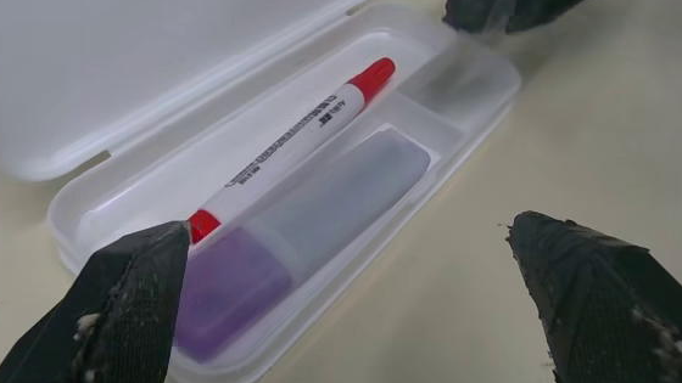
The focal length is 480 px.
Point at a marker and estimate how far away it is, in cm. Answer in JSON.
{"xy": [326, 120], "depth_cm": 20.3}
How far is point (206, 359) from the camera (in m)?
0.141
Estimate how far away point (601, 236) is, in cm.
8.2
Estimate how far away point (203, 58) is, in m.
0.190
